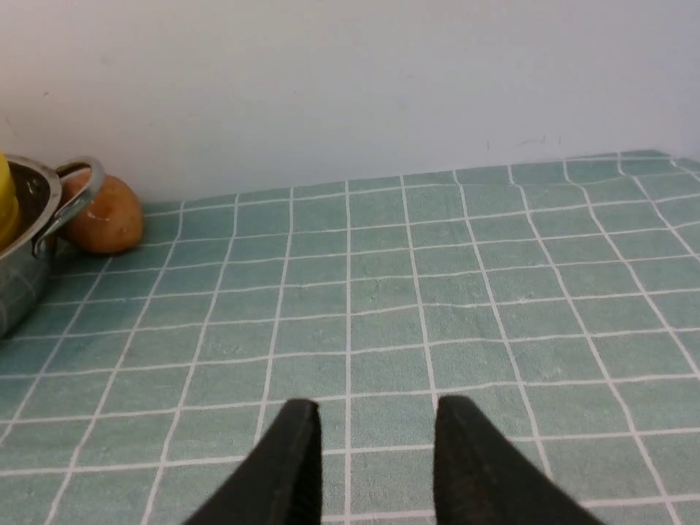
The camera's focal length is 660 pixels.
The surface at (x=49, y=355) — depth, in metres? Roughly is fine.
0.42

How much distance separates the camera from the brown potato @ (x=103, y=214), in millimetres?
497

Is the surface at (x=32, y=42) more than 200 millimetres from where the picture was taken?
yep

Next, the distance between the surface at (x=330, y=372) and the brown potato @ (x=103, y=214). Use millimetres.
239

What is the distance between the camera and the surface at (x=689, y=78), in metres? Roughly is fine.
0.52

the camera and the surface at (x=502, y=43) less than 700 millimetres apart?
yep

